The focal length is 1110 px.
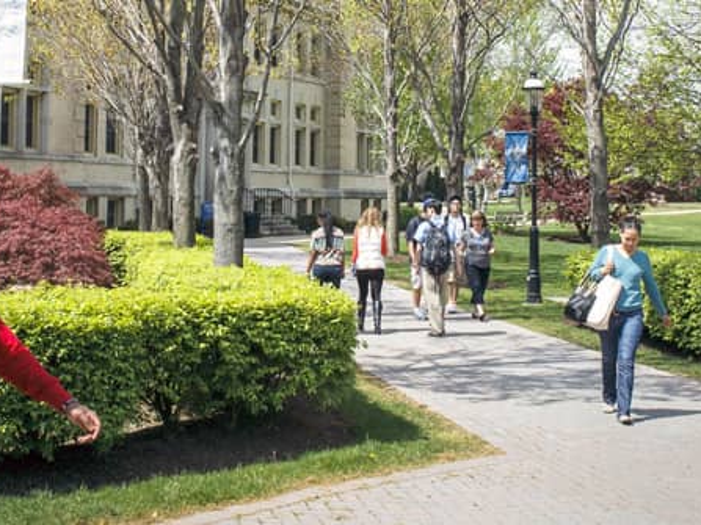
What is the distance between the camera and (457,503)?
6606mm

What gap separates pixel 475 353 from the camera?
13068mm

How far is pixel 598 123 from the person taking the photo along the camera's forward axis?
55.1ft

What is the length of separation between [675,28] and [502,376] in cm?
1653

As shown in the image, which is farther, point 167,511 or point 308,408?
point 308,408

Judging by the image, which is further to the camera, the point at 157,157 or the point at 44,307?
the point at 157,157

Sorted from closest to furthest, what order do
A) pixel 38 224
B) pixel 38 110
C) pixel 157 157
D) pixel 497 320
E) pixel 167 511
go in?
pixel 167 511 < pixel 38 224 < pixel 497 320 < pixel 157 157 < pixel 38 110

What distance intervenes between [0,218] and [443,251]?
5.55m

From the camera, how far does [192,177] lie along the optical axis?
15.6m

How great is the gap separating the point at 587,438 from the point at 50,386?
18.2ft

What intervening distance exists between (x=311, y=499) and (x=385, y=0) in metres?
20.8

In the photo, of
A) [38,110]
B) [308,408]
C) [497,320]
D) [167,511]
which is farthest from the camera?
[38,110]

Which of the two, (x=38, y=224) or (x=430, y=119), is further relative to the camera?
(x=430, y=119)

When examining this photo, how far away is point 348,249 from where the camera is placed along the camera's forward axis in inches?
1357

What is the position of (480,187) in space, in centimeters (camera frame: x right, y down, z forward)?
(843, -492, 7371)

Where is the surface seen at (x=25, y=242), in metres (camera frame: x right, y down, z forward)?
(-3.80, -0.24, 12.71)

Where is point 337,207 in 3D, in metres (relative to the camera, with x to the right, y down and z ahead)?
(-0.58, -2.44, 49.53)

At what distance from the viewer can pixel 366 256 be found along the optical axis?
47.0 ft

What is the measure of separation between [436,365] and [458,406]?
2.30 m

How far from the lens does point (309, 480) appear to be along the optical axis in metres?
7.03

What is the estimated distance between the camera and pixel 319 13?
28608 mm

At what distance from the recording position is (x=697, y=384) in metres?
11.4

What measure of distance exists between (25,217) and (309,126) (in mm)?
35269
